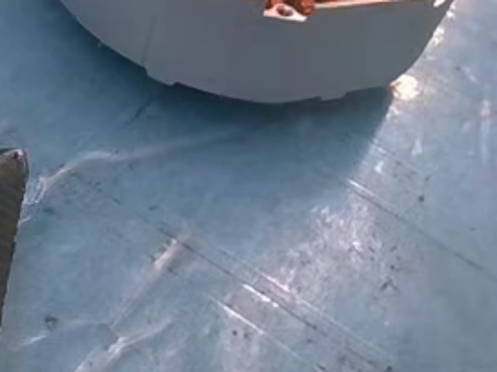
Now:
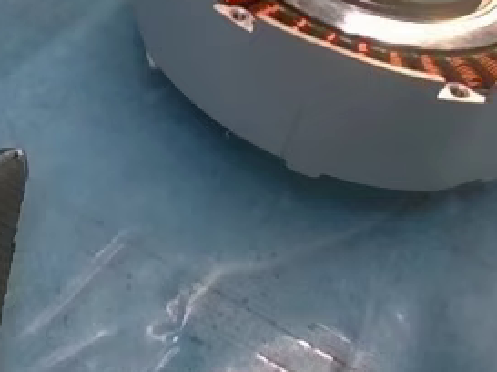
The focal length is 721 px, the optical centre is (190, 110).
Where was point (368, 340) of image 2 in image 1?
[202, 222]
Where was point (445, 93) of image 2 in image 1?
[271, 12]
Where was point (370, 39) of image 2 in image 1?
out of view
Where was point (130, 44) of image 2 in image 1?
out of view
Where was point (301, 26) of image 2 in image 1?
out of view
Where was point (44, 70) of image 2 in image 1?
out of view
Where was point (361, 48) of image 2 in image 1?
out of view
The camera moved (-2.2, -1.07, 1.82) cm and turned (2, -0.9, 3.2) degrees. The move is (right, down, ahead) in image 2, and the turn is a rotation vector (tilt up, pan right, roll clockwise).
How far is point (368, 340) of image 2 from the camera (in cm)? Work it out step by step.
Match in image 1: (202, 222)
Lens distortion: small
With the camera's turn undone = (202, 222) rotated by (-2, 0.9, -3.2) degrees = (220, 247)
Shift in x = 220 - 368 = -148 px
Pixels from centre = 220 - 190 = 30 px
Depth = (focal length × move right - pixels from centre × move ahead) / shift = (721 × (-2.2) - 30 × 1.82) / (-148) = (-1586.2 - 54.6) / (-148) = -1640.8 / (-148) = 11.1 cm
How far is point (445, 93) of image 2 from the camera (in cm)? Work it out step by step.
Match in image 1: (271, 12)
Lens distortion: small
With the camera's turn undone = (271, 12) rotated by (-2, 0.9, -3.2) degrees = (277, 33)
Shift in x = 277 - 445 = -168 px
Pixels from centre = 277 - 190 = 87 px
Depth = (focal length × move right - pixels from centre × move ahead) / shift = (721 × (-2.2) - 87 × 1.82) / (-168) = (-1586.2 - 158.34) / (-168) = -1744.54 / (-168) = 10.4 cm
